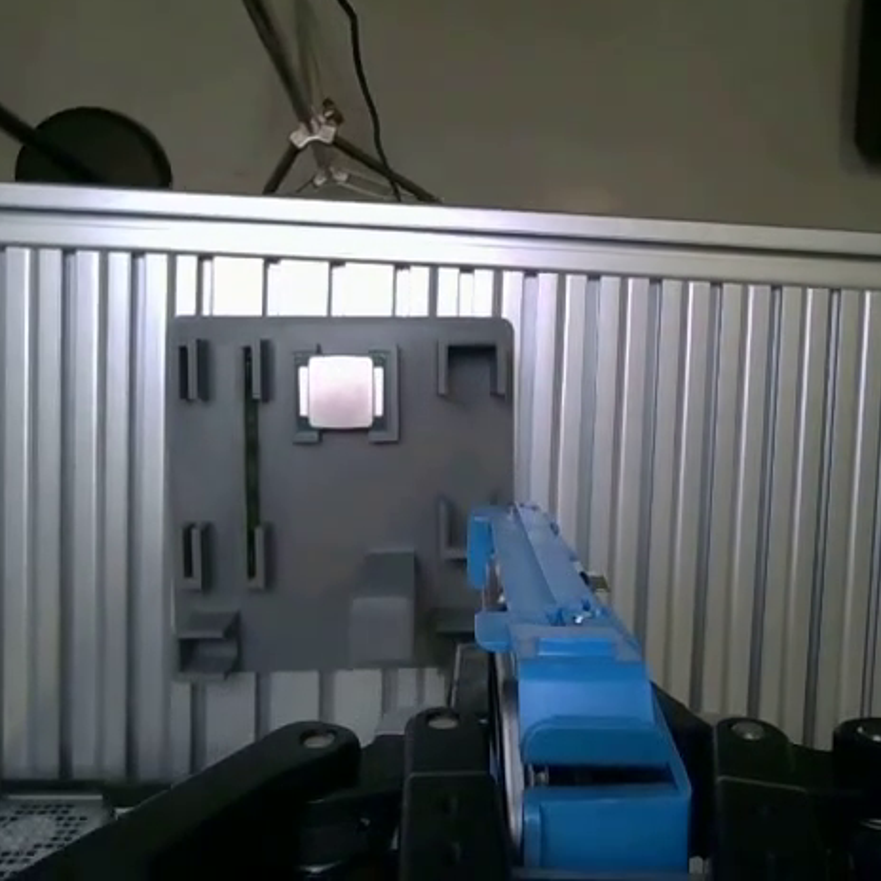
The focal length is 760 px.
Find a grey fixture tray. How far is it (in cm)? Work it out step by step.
Location: (337, 445)
Opposite edges: (339, 319), (339, 667)
Size in the image = 667 - 319 = 348 px
Physical size ≈ 20.9 cm
Depth = focal length × physical size / size in the image = 760 × 20.9 / 348 = 45.6 cm
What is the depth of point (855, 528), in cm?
49.8
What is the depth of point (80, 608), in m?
0.442
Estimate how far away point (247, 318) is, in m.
0.450
